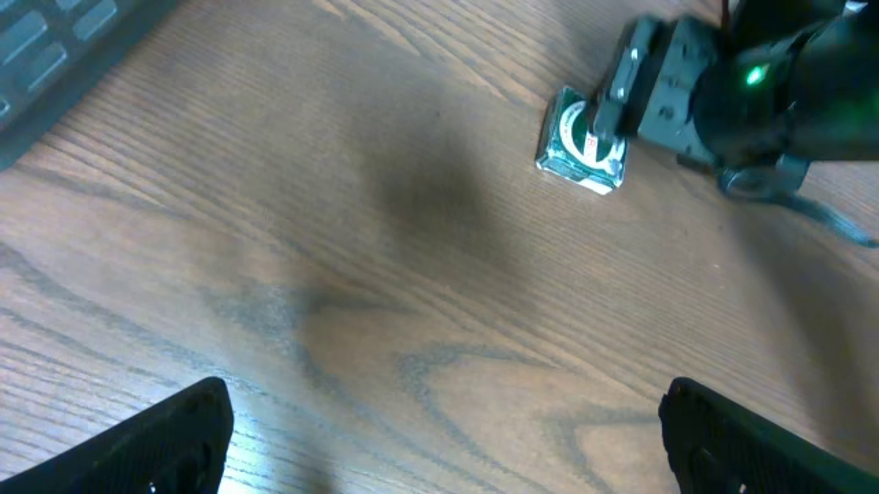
Which direction and how far sideways to align the fingertips with the green packet? Round it. Answer: 10 cm to the right
